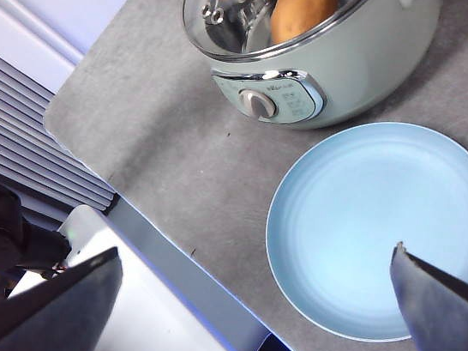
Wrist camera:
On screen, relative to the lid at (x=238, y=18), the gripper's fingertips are lower.
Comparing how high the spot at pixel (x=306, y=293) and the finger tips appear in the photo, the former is lower.
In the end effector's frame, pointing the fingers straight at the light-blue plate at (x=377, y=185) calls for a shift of 11.6 centimetres right and 6.5 centimetres down.
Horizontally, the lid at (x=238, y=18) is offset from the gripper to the left.
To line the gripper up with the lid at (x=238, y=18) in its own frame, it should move 2.0 centimetres left and 8.6 centimetres up.
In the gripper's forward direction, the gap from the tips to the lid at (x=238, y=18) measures 34.1 centimetres.
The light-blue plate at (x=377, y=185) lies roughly 26.6 centimetres from the fingertips.
